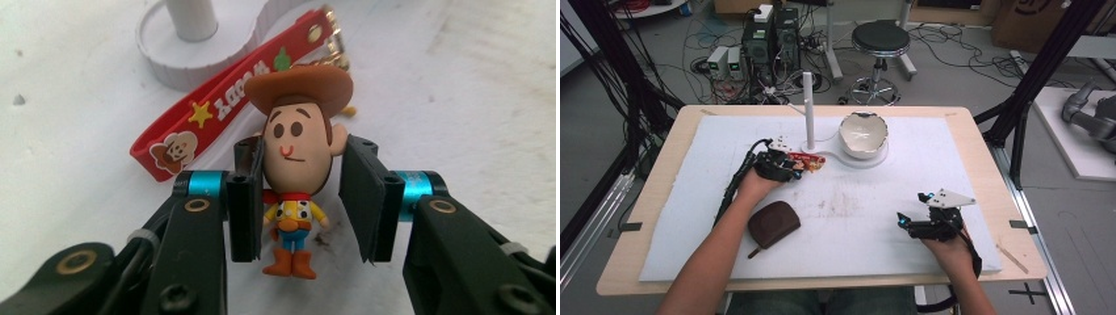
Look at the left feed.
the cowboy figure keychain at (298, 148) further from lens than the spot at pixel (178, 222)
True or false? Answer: True
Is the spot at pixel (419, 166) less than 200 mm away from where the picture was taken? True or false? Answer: True
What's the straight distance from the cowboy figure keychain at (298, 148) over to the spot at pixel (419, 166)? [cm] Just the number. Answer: 6.4
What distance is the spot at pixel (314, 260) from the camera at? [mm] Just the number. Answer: 103
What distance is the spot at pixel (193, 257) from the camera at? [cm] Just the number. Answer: 5.2
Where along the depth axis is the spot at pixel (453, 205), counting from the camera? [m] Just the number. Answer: 0.067
